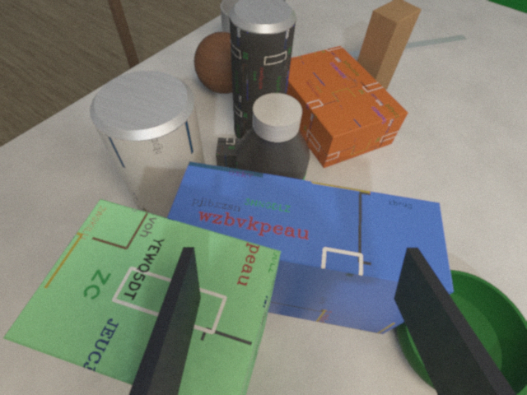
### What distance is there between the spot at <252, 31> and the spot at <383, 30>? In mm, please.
Around 166 mm

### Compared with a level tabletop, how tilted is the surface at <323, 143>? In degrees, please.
Around 90°

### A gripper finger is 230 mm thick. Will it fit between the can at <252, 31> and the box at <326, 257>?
Nope

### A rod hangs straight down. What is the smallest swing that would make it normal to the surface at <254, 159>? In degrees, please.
Around 62°

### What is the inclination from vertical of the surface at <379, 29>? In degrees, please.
Around 0°

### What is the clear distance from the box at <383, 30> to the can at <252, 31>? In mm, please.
Around 111 mm

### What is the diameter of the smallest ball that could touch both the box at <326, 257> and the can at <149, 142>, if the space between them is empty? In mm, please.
Around 16 mm

